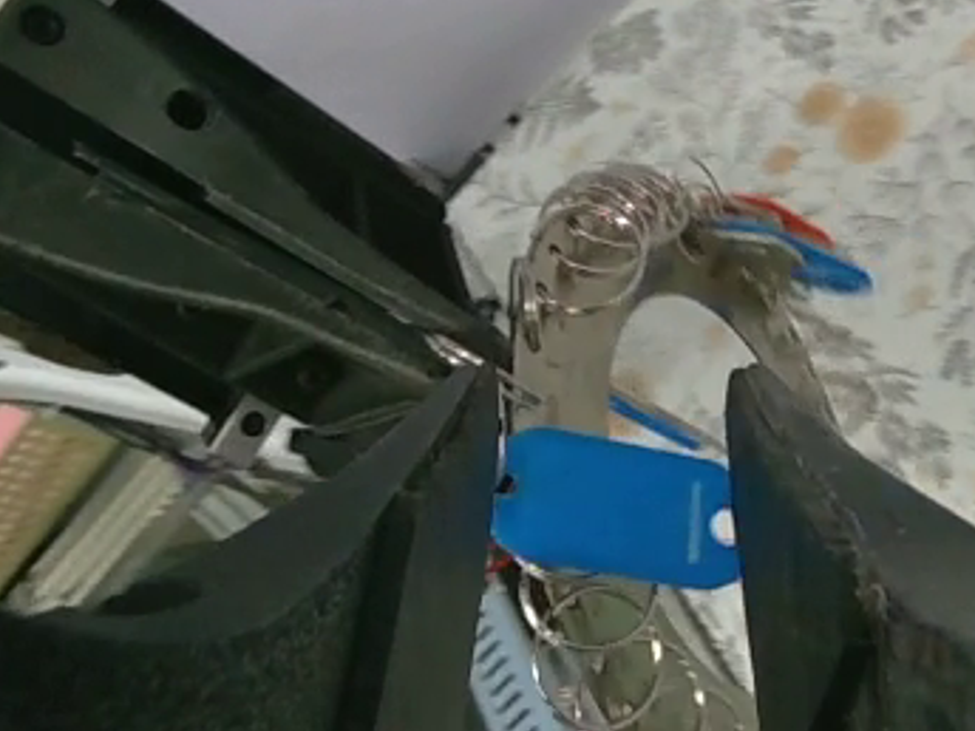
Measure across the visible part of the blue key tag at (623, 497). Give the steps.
True size: about 1.9 cm
Opposite edges: (612, 574), (631, 445)
Apparent size = sqrt((631 - 612)^2 + (574 - 445)^2) = 130 px
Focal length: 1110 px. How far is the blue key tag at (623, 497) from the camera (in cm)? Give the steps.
Depth = focal length * true size / apparent size = 1110 * 1.9 / 130 = 16.2 cm
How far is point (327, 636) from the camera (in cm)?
6.8
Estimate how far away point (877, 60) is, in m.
0.62
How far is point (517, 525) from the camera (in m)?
0.17
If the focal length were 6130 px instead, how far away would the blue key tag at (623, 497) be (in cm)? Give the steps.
Depth = focal length * true size / apparent size = 6130 * 1.9 / 130 = 89.6 cm
